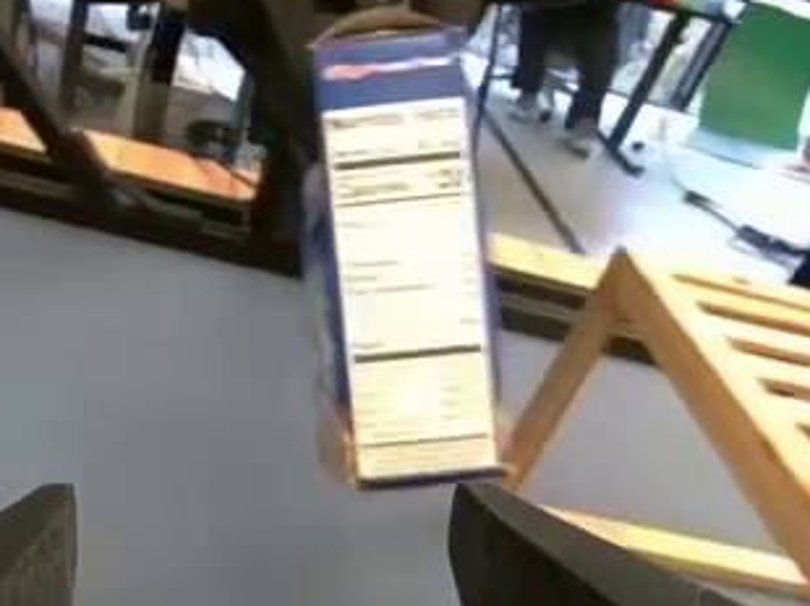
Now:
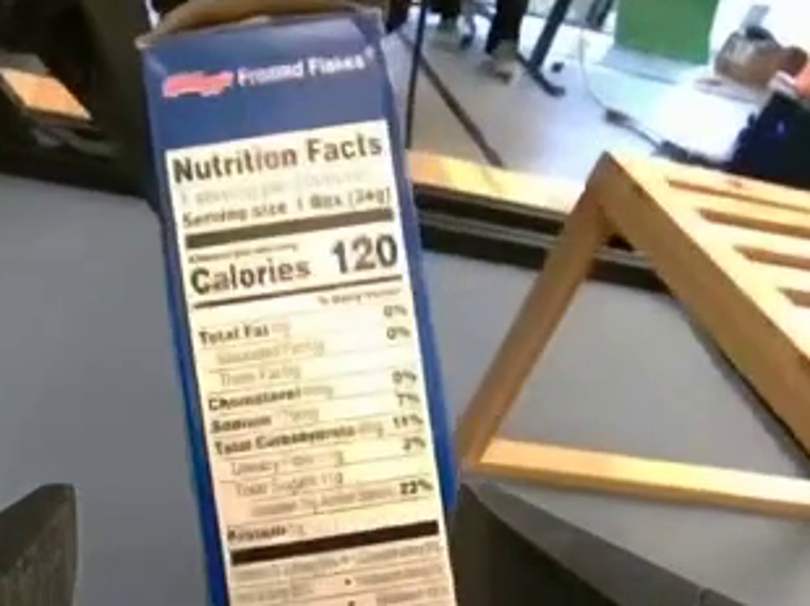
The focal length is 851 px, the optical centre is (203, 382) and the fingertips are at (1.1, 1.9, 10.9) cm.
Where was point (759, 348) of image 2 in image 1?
[731, 430]
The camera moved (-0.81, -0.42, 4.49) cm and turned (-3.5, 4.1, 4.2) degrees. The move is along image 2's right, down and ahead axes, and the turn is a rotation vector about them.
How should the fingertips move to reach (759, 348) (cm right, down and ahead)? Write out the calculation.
Same point in image 1: (731, 430)
Lens distortion: small
Without the rotation = (731, 430) rotated by (3.5, -4.1, -4.2) degrees = (650, 342)
Shift in x = 650 - 759 = -109 px
Pixels from centre = 650 - 203 = 447 px
Depth = (focal length * move right - pixels from centre * move ahead) / shift = (851 * (-0.81) - 447 * 4.49) / (-109) = (-689.31 - 2007.03) / (-109) = -2696.34 / (-109) = 24.7 cm
Right of the camera ≈ 16.3 cm
Down from the camera ≈ -1.0 cm
From the fingertips = (right, down, depth) - fingertips = (16.3, -1.0, 24.7) - (1.1, 1.9, 10.9) = (15.2, -2.9, 13.8) cm
Between the fingers? no
